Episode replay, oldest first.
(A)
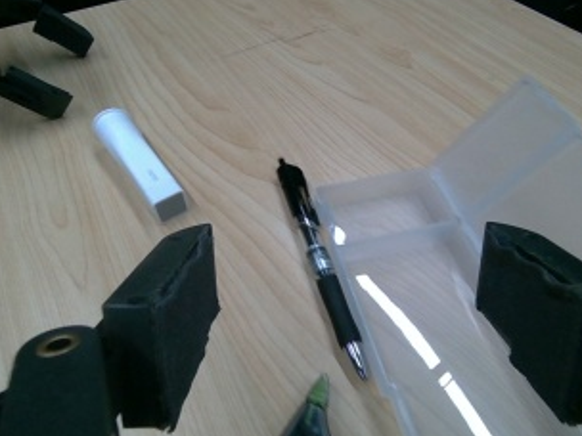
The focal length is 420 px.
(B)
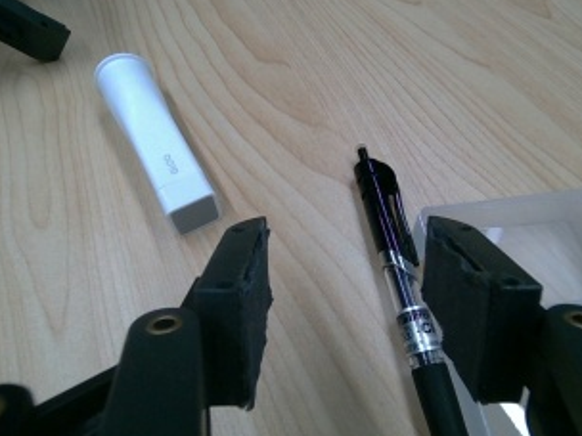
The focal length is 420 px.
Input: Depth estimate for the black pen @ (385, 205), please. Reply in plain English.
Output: I'd estimate 16.4 centimetres.
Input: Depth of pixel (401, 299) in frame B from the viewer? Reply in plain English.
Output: Looks like 14.7 centimetres.
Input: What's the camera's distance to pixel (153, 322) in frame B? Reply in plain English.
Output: Estimated at 7.0 centimetres.
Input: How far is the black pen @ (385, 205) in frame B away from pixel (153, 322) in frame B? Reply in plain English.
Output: Estimated: 11.4 centimetres.
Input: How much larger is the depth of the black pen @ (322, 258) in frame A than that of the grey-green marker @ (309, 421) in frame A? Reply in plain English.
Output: The gap is 5.3 centimetres.
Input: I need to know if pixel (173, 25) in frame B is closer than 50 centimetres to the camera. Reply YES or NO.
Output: YES
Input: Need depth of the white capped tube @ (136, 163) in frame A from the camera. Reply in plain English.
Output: It's about 25.3 centimetres away.
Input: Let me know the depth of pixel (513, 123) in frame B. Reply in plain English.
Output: It's about 19.6 centimetres away.
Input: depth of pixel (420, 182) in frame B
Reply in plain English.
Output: 18.0 centimetres or so.
